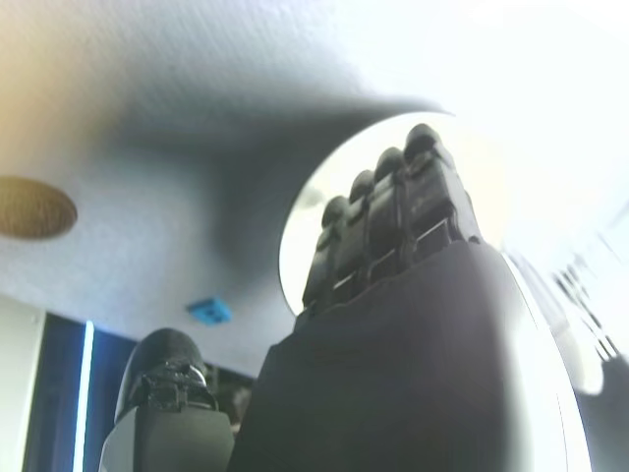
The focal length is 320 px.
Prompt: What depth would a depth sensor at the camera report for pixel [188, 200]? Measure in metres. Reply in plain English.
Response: Around 0.202 meters.

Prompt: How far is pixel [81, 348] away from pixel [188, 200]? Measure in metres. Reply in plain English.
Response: About 0.469 meters.

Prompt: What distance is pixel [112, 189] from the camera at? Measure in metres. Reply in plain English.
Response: Roughly 0.180 meters from the viewpoint.

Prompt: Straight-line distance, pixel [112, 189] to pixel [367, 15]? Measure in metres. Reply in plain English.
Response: The distance is about 0.160 meters.

